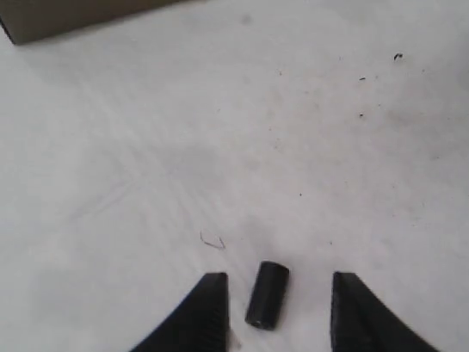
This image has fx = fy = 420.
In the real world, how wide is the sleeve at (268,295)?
1.8 centimetres

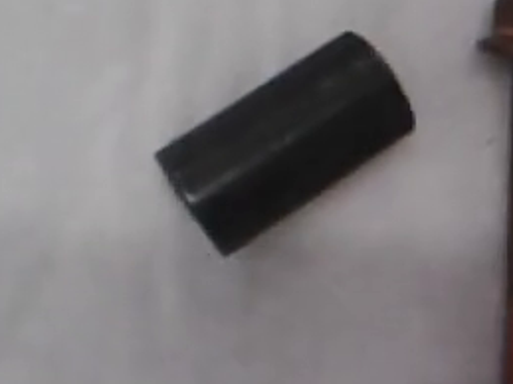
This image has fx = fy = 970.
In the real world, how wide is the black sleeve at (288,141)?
1.7 centimetres

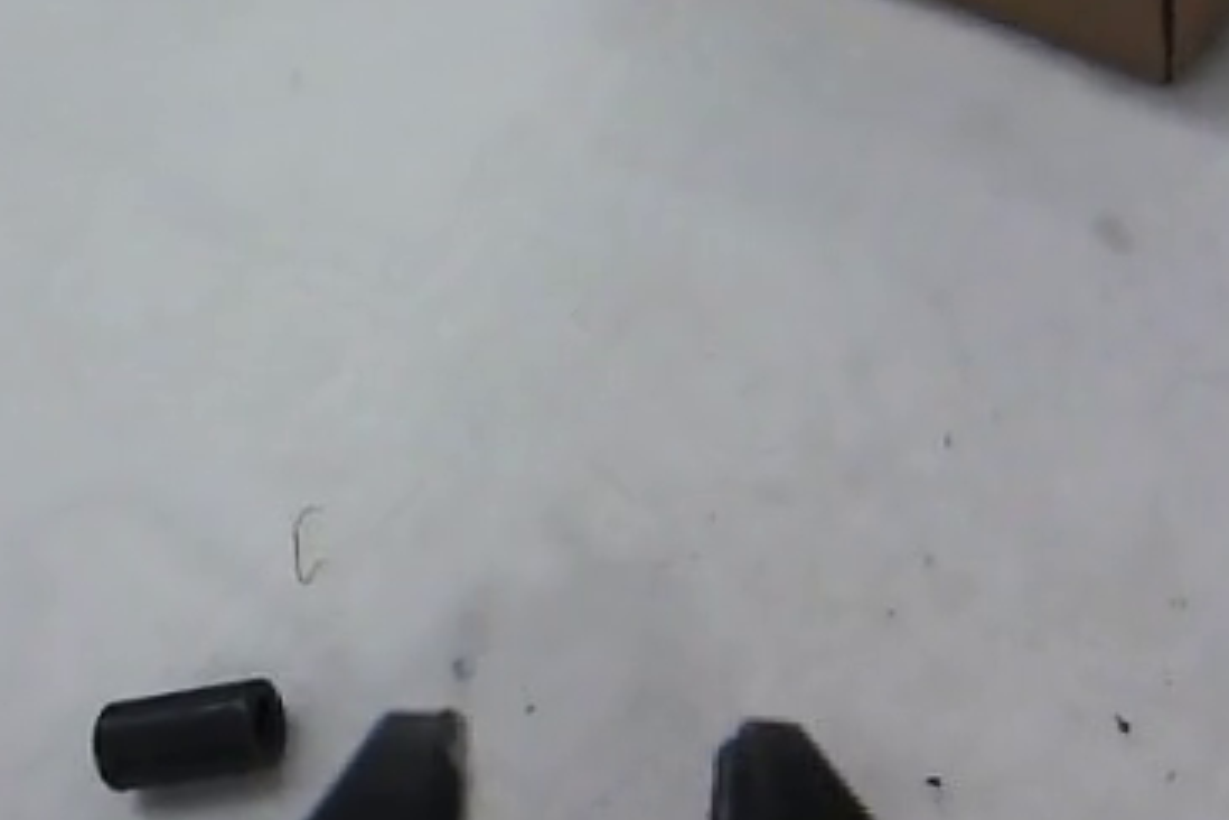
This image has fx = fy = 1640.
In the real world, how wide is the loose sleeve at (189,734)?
1.9 centimetres

